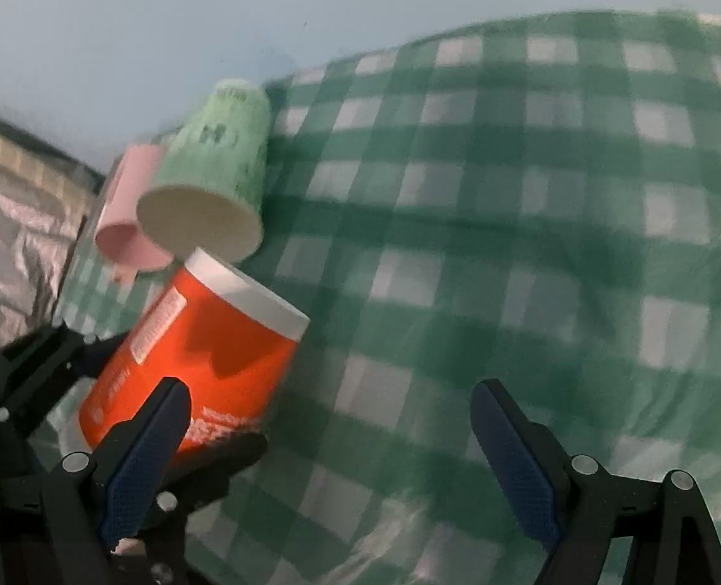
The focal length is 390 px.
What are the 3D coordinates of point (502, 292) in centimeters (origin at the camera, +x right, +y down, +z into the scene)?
(8.3, 0.0, 21.8)

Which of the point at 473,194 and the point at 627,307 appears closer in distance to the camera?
the point at 627,307

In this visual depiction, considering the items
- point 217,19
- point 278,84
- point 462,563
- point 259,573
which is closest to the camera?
point 462,563

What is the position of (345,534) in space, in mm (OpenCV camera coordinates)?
(-7, 152, 210)

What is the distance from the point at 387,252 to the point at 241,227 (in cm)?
11.0

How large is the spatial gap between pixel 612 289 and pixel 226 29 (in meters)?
0.379

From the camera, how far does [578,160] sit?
21.7cm

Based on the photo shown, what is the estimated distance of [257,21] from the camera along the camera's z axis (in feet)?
0.925

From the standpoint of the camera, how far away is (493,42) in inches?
10.81

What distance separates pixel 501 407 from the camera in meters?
0.097

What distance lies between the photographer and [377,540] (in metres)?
0.200

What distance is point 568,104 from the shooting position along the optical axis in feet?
0.754

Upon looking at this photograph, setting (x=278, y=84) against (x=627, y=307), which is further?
(x=278, y=84)

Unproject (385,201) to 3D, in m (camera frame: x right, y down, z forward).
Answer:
(0.018, -0.066, 0.277)

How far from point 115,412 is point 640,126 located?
35.5cm

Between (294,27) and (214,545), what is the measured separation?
1.469 ft

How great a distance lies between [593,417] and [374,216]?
196mm

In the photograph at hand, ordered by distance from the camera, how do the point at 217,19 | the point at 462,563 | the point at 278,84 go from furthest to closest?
the point at 278,84
the point at 217,19
the point at 462,563

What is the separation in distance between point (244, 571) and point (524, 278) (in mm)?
282

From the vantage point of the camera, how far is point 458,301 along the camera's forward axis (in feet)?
0.752

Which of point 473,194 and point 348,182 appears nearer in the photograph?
point 473,194

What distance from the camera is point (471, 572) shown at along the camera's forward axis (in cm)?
17.0

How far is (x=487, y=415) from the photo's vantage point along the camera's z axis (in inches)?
4.09
